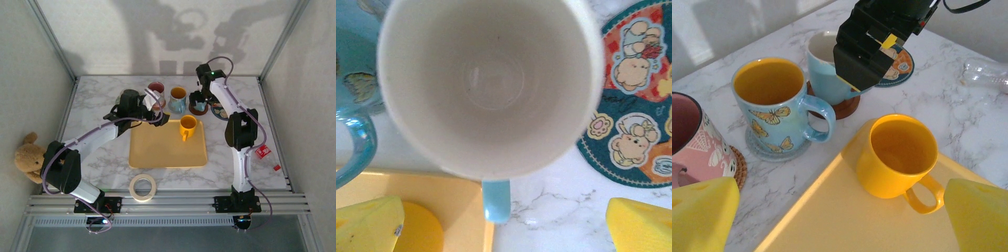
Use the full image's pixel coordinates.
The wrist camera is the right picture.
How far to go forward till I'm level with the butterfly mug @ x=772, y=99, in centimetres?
21.9 cm
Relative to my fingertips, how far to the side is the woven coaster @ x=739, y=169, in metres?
0.148 m to the left
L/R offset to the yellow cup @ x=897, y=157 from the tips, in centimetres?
8.6 cm to the right
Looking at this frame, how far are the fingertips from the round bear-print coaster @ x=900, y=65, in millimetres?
428 mm
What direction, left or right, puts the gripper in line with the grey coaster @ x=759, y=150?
Left
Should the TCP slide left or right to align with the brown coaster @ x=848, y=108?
Right
